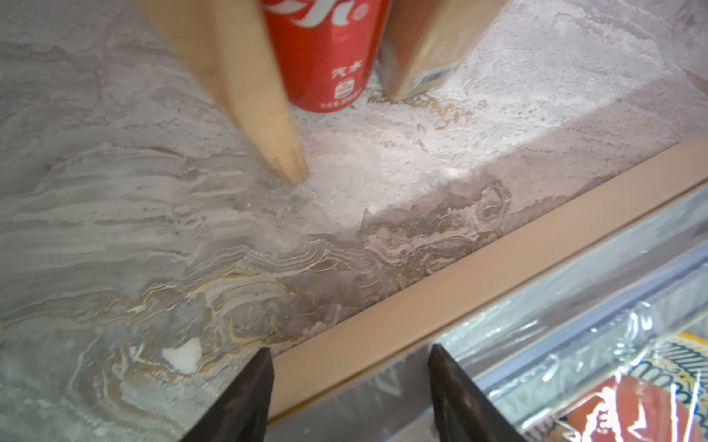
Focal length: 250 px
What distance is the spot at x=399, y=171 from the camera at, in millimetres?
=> 162
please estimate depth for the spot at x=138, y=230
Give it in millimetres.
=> 145
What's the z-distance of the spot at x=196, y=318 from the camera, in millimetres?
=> 145
